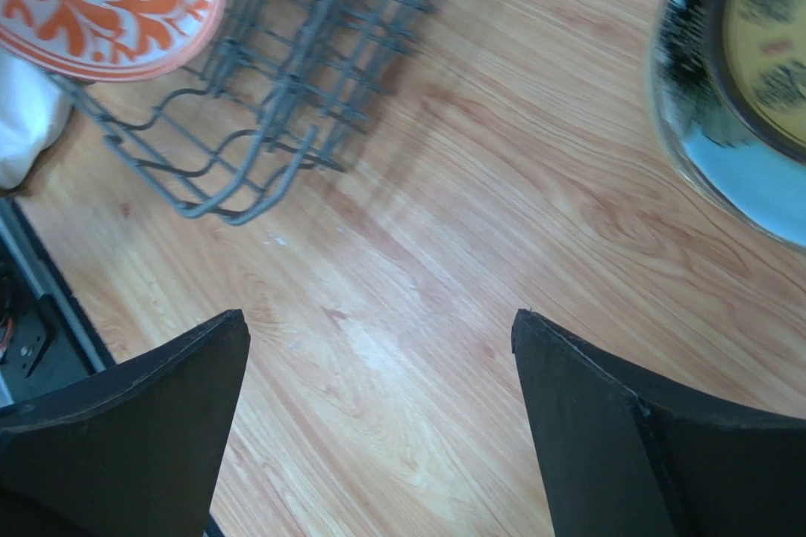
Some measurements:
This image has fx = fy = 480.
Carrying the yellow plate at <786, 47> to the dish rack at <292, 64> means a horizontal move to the left in the frame.
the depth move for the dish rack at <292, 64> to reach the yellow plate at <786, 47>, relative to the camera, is closer
